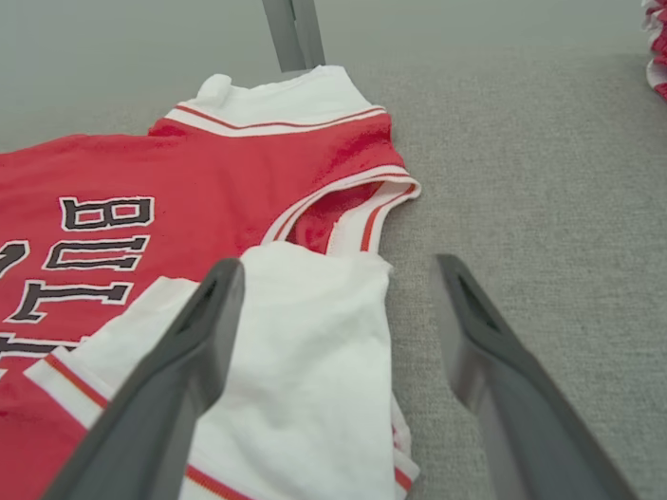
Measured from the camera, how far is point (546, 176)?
23.6 cm

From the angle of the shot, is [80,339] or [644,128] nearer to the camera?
[80,339]

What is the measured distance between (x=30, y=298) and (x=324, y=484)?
0.185 metres

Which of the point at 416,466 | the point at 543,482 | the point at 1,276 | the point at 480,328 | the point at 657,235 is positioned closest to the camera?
the point at 543,482

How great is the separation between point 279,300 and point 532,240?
0.375 ft

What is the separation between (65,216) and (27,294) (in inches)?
2.44

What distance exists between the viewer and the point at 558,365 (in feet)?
0.552

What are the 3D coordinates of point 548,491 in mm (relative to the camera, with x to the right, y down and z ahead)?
(28, 32, 63)

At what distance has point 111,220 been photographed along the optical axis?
0.879ft

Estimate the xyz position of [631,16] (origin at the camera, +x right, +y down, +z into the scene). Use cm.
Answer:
(39.5, -30.9, 61.3)

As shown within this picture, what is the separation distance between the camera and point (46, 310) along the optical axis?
8.91 inches

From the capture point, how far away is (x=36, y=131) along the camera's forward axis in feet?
1.339

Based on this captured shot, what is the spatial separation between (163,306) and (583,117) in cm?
24.9

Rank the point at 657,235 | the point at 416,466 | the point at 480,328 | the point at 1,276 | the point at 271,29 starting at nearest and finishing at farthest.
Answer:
the point at 480,328 → the point at 416,466 → the point at 657,235 → the point at 1,276 → the point at 271,29

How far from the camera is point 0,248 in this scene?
270 mm

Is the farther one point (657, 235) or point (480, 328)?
point (657, 235)

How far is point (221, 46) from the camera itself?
0.722m

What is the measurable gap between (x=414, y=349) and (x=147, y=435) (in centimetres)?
12.9

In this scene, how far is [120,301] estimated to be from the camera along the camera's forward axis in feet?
0.724

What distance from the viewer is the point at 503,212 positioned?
0.223 m

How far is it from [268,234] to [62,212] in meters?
0.150

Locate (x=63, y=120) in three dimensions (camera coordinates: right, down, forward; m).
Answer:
(-0.246, -0.118, 0.415)

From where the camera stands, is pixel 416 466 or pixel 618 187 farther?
pixel 618 187
